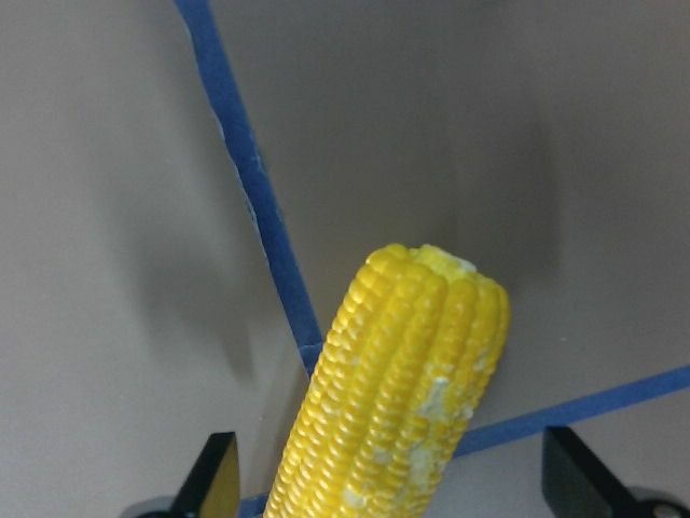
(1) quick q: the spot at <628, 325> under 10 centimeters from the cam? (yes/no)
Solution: no
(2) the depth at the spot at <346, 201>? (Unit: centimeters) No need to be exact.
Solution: 17
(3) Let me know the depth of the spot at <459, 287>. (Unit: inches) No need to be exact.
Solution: 5
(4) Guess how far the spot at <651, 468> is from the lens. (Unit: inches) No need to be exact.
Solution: 8
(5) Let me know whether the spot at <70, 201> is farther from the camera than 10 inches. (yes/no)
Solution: no
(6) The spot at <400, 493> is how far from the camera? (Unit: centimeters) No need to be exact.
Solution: 15
